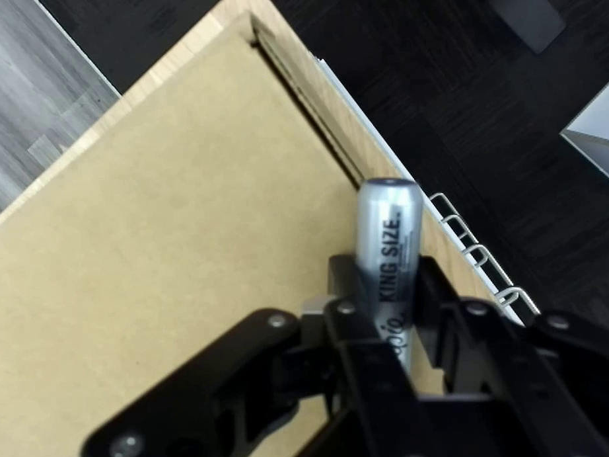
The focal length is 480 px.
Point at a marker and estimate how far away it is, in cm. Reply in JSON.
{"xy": [390, 258], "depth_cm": 15.3}
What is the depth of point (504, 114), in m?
1.041
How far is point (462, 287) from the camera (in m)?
0.260
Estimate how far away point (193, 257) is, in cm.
17.8
